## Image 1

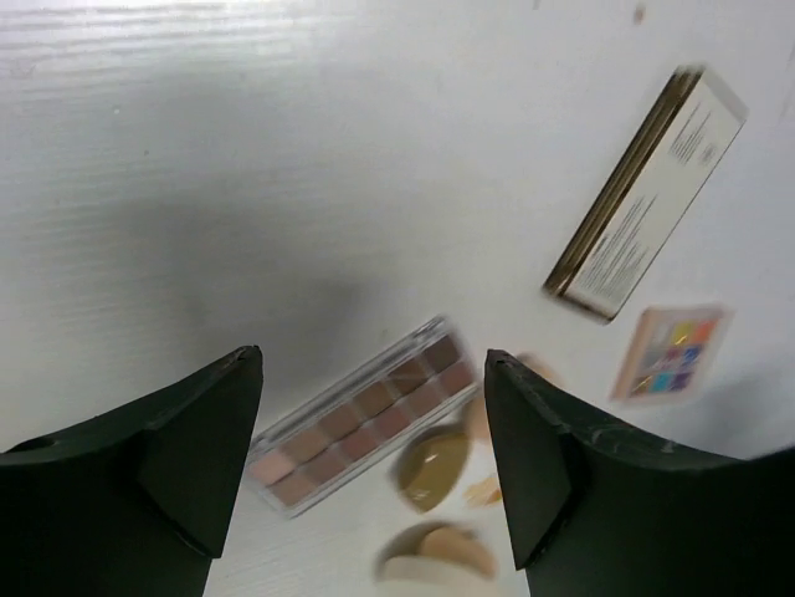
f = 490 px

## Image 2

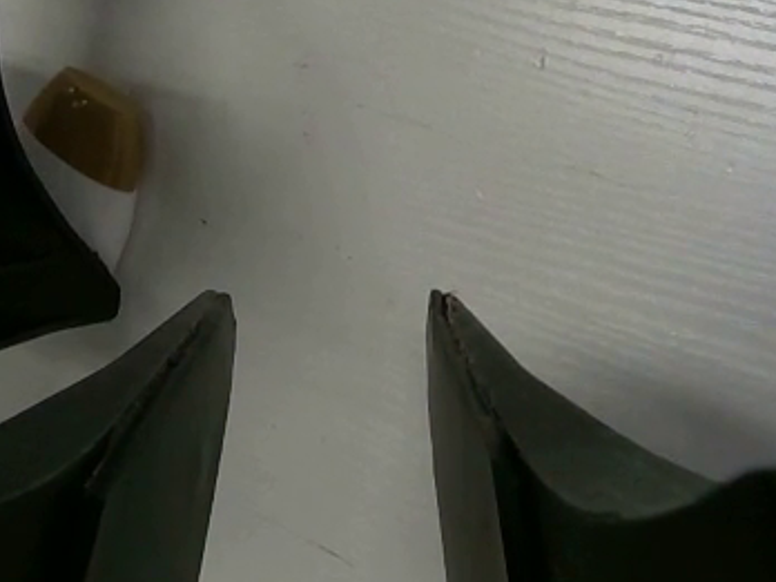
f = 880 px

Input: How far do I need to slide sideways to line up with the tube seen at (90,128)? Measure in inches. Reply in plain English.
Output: 3.5 inches to the left.
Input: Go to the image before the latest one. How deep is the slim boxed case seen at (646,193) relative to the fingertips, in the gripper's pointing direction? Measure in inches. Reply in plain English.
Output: 4.8 inches from the fingertips.
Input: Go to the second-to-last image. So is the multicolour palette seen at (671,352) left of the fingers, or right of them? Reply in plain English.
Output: Going by the photo, right.
